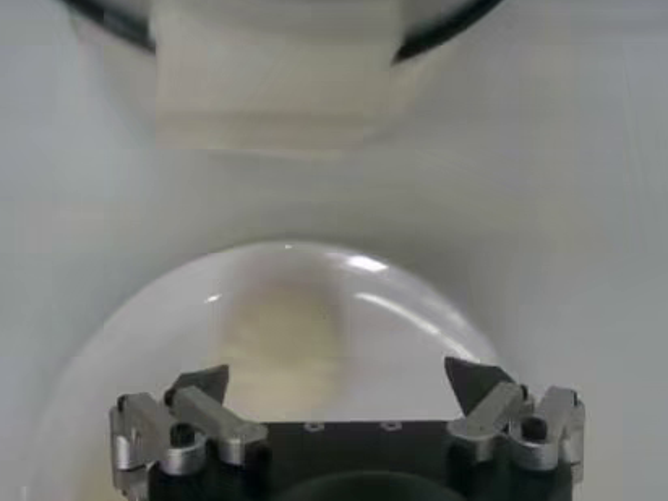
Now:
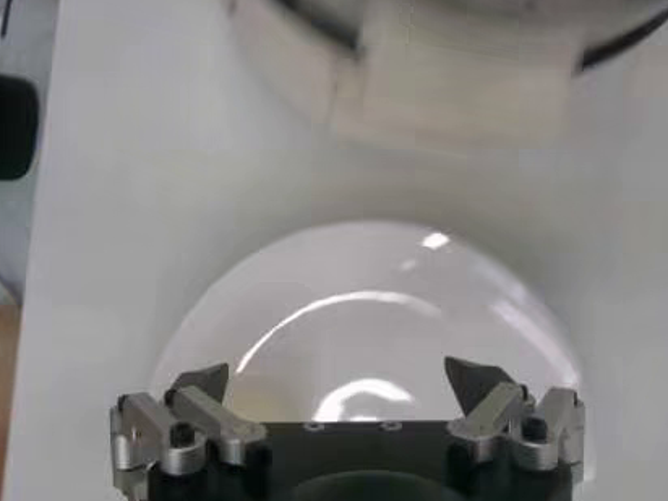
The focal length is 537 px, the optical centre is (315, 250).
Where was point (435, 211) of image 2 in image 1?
[337, 224]
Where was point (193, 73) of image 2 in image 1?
[63, 112]
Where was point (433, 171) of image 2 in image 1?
[330, 182]
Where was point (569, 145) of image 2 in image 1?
[468, 138]
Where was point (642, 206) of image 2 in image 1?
[552, 192]
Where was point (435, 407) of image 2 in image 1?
hidden
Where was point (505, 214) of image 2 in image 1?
[411, 218]
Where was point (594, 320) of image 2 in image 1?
[520, 316]
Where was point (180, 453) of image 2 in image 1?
on the gripper
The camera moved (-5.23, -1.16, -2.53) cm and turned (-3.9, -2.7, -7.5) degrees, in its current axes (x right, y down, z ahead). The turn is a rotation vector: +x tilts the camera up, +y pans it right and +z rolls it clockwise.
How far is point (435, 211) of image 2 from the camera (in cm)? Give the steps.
In image 1: (337, 224)
Lens distortion: small
Corrected for the turn = (337, 224) rotated by (3.9, 2.7, 7.5) degrees = (368, 192)
Shift in x = 368 - 435 = -67 px
Pixels from centre = 368 - 315 = 53 px
Depth = (focal length * move right - pixels from centre * move ahead) / shift = (537 * (-5.23) - 53 * (-2.53)) / (-67) = (-2808.51 - (-134.09)) / (-67) = -2674.42 / (-67) = 39.9 cm
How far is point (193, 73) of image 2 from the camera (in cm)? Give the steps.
In image 1: (63, 112)
Lens distortion: small
Corrected for the turn = (63, 112) rotated by (3.9, 2.7, 7.5) degrees = (110, 45)
Shift in x = 110 - 193 = -83 px
Pixels from centre = 110 - 315 = -205 px
Depth = (focal length * move right - pixels from centre * move ahead) / shift = (537 * (-5.23) - (-205) * (-2.53)) / (-83) = (-2808.51 - 518.65) / (-83) = -3327.16 / (-83) = 40.1 cm
